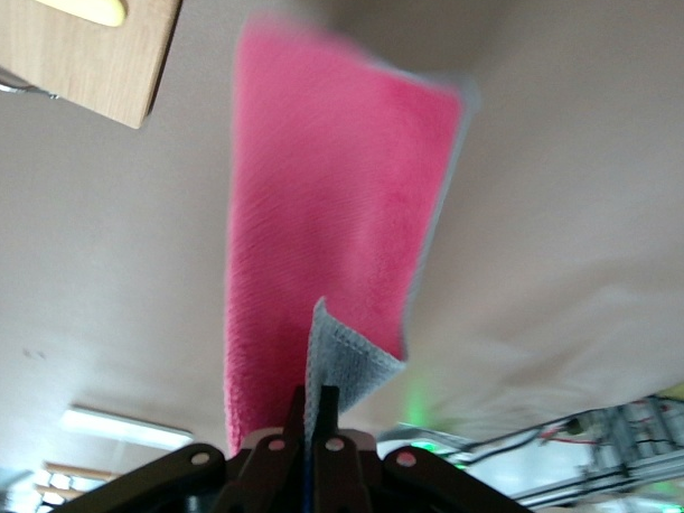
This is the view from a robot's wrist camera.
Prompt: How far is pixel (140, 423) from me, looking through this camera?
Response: About 34.2 inches.

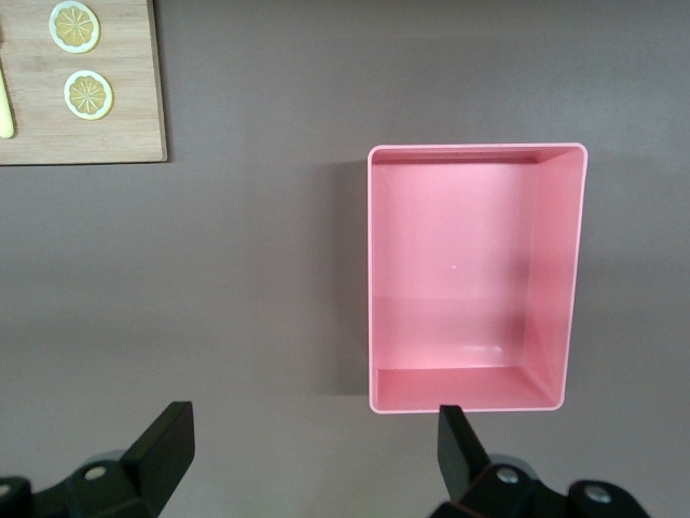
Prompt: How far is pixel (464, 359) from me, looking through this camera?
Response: About 23.8 inches.

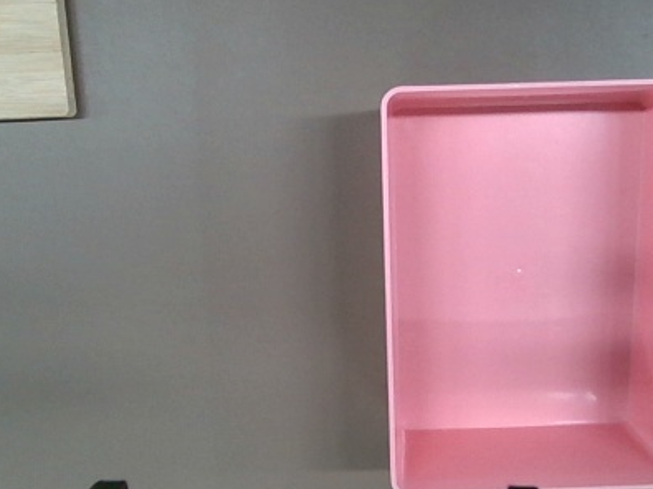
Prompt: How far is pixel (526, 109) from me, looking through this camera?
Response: About 21.3 inches.

